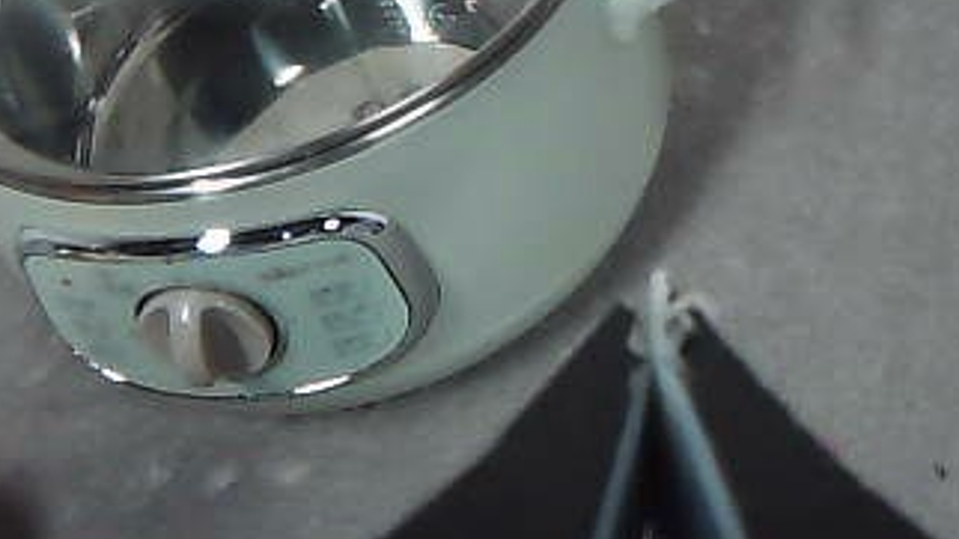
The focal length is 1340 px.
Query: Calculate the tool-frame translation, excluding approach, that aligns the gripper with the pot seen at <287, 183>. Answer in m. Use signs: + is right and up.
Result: [-0.103, -0.087]
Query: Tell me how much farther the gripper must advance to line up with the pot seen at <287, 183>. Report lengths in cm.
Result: 21.4
